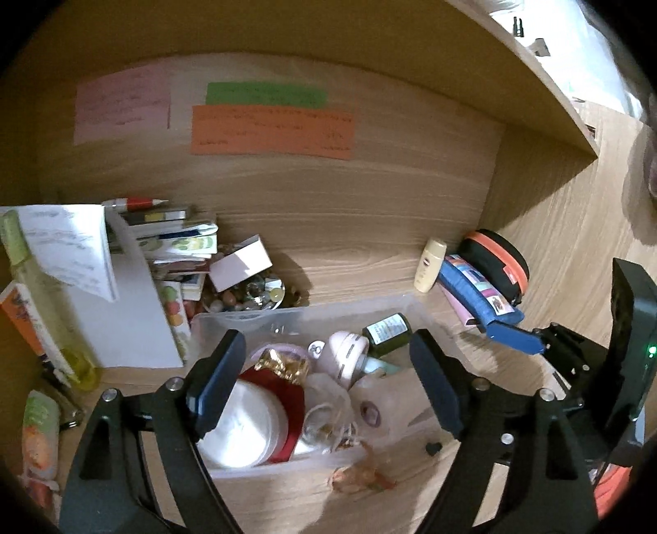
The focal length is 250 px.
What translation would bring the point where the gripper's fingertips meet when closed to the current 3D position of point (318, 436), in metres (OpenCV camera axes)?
(-0.005, 0.086, 0.015)

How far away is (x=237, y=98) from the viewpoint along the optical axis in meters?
0.234

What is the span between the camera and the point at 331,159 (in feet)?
1.030

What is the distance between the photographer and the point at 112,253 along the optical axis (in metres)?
0.153

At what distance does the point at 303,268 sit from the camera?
38.8 centimetres

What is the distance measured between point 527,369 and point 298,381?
37.4 cm

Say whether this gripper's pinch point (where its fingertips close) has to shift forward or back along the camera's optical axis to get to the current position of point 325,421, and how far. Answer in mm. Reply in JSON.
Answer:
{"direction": "forward", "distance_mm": 22}

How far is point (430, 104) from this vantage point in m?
0.303

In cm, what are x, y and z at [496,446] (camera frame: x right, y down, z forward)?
(4.7, 5.0, 4.3)

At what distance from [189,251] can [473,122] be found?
47.1 centimetres

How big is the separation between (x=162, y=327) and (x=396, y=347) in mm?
268

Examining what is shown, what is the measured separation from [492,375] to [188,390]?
37.6 centimetres

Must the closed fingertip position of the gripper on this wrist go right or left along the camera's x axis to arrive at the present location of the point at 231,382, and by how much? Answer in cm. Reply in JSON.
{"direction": "left", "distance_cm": 4.0}

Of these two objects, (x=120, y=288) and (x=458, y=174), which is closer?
(x=120, y=288)

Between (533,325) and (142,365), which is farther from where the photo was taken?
(533,325)

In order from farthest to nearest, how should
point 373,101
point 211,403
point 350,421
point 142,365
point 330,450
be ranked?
point 373,101 > point 142,365 > point 350,421 > point 330,450 > point 211,403

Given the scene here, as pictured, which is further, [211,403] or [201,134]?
[201,134]

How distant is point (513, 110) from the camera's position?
0.233 meters

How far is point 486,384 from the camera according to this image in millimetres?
68

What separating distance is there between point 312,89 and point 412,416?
14.40 inches

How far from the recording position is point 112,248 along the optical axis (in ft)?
0.494

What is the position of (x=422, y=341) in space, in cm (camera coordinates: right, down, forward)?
(4.2, 3.5, 10.1)

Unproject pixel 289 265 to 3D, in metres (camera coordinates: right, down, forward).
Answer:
(-0.055, 0.003, 0.376)

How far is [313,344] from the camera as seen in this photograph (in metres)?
0.256

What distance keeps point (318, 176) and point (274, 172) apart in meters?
0.059

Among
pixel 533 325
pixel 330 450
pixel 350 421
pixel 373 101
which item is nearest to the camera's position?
pixel 330 450

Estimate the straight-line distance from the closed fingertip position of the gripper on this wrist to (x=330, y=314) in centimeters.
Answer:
15.2
